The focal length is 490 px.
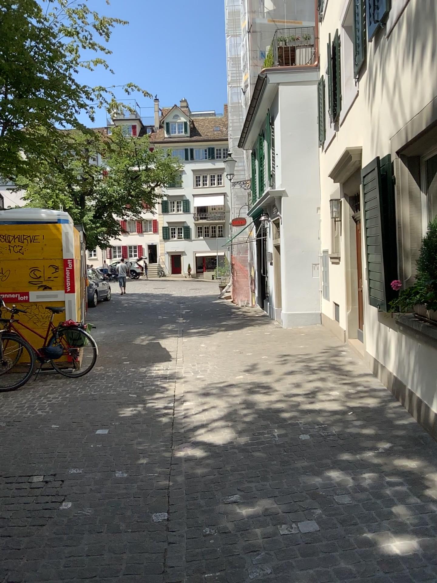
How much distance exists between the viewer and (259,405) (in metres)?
4.96

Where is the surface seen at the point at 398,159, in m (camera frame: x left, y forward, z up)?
(-1.66, 4.52, 1.21)

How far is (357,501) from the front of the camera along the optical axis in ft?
9.62

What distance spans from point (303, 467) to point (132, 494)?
120 centimetres

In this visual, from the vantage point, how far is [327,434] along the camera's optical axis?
401 cm

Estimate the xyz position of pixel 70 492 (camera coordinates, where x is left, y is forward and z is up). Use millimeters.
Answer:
(1010, 3297, -1370)

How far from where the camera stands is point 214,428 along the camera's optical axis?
4.42m

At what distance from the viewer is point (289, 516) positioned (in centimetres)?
282

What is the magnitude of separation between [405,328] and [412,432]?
87cm

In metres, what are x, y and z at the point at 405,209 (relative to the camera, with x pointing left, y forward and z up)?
(-1.75, 4.59, 0.76)

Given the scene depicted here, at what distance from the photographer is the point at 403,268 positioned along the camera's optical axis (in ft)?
15.3

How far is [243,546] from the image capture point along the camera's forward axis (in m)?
2.59

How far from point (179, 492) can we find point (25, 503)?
997 millimetres

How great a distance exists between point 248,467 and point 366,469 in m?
0.83

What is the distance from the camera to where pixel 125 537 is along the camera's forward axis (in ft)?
9.04

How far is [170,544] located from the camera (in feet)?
8.73

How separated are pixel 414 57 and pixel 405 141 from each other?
636mm
